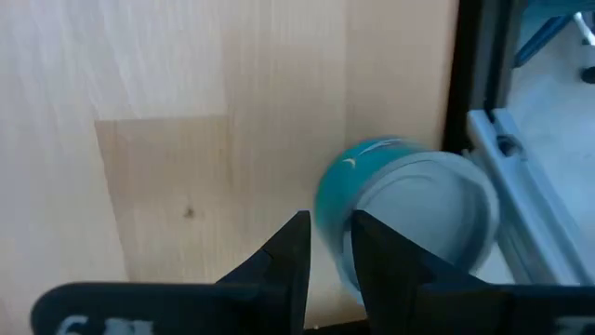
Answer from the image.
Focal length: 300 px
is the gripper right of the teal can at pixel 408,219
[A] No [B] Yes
A

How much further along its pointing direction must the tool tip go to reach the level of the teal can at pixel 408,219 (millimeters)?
10 mm

